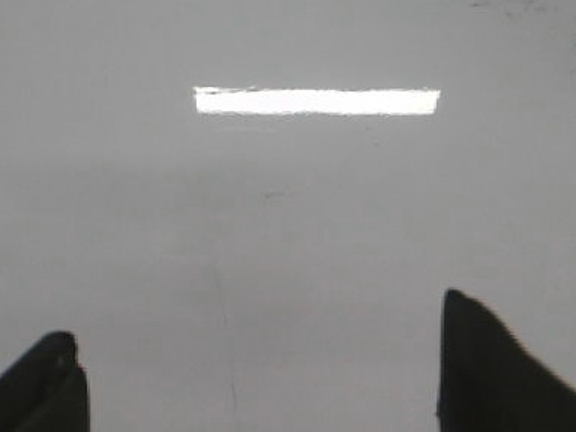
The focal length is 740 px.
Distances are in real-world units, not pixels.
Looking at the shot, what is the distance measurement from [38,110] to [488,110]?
0.209 m

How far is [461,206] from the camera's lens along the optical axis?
0.349 m

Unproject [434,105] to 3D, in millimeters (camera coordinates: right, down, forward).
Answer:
(68, -51, 345)

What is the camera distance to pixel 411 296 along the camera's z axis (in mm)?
351

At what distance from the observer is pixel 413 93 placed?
345 millimetres

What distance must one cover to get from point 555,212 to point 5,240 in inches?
10.11

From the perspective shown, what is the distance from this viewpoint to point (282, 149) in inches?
13.51

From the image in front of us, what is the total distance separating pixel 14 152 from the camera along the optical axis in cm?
33.8

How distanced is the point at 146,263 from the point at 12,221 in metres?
0.065

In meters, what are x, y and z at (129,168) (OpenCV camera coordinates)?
(-0.074, -0.022, 0.341)

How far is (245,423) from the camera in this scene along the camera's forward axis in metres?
0.356

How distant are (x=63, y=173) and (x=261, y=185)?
0.093 metres

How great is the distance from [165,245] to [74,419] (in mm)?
239

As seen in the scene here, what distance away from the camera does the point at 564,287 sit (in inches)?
13.91

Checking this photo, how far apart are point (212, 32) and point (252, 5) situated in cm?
2.3

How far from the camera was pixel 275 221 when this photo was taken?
1.133 feet

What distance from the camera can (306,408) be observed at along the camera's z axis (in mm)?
356

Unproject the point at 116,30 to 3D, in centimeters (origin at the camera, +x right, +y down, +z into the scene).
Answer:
(-8.0, -8.6, 33.6)
